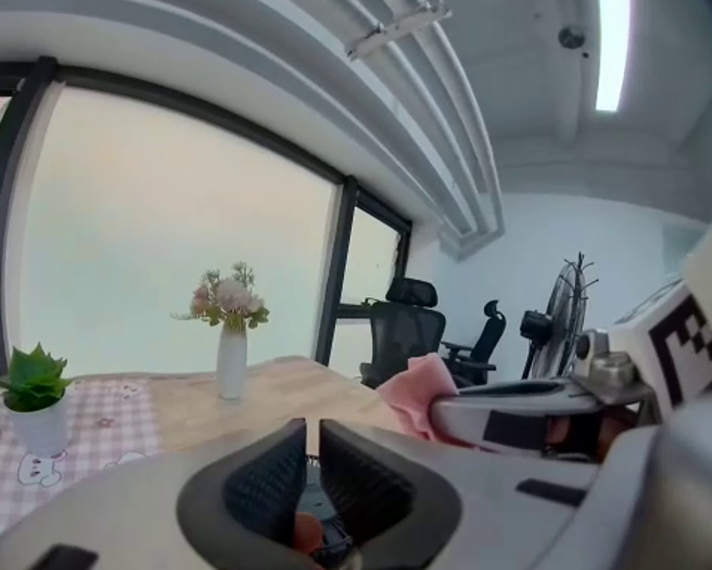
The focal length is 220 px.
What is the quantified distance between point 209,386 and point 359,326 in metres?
1.336

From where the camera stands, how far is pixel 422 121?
3.620 ft

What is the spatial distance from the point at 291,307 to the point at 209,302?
88.5cm

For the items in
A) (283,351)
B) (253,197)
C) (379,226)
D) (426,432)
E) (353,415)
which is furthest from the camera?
(379,226)

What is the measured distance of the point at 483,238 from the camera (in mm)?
2667

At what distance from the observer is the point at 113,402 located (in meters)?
0.266

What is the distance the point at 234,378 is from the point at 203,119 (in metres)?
1.116

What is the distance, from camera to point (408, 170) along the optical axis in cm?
154.4

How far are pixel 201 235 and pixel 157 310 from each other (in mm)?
390

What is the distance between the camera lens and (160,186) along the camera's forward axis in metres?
0.686

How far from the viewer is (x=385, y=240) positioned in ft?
6.400

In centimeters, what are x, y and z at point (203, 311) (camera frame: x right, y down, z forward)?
(-32.3, 5.3, 40.6)

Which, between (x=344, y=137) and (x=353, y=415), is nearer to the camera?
(x=353, y=415)

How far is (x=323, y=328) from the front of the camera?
1418 millimetres

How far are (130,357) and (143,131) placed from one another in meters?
0.982

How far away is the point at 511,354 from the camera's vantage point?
231.8 cm

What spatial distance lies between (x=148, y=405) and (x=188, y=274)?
66.7cm

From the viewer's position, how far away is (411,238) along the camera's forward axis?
2.176m

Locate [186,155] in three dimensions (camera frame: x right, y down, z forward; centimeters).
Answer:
(-70.3, -59.8, 75.0)

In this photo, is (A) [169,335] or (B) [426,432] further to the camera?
(A) [169,335]

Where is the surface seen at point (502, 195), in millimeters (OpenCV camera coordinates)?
(1828, -1112, 2579)

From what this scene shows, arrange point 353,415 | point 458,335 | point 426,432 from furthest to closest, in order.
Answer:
point 458,335
point 353,415
point 426,432

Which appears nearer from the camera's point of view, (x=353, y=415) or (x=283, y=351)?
(x=353, y=415)
